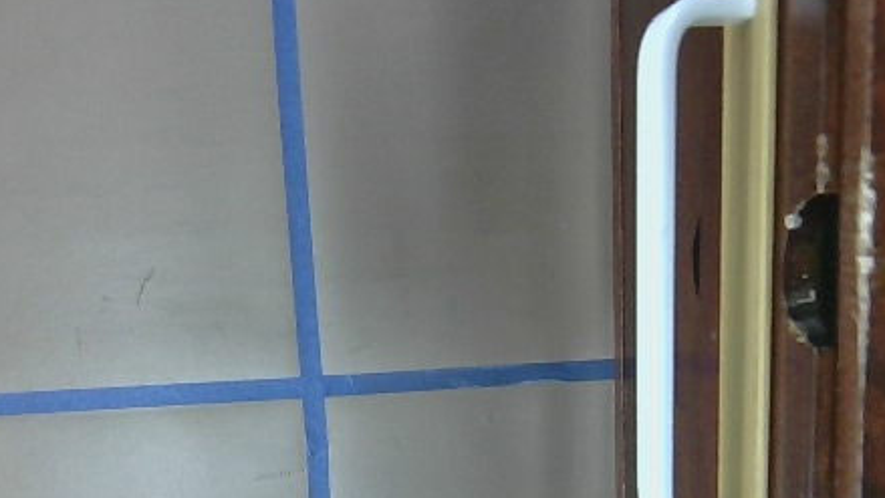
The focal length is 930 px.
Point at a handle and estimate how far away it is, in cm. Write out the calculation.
Location: (744, 7)
Endpoints: (635, 264), (770, 267)
Span in the image = √((770 - 635)² + (267 - 264)²) = 135 px
Physical span ≈ 3.8 cm
Depth = focal length · physical span / span in the image = 930 · 3.8 / 135 = 26.2 cm
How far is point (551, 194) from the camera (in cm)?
43.1
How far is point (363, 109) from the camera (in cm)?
41.4
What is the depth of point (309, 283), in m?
0.424
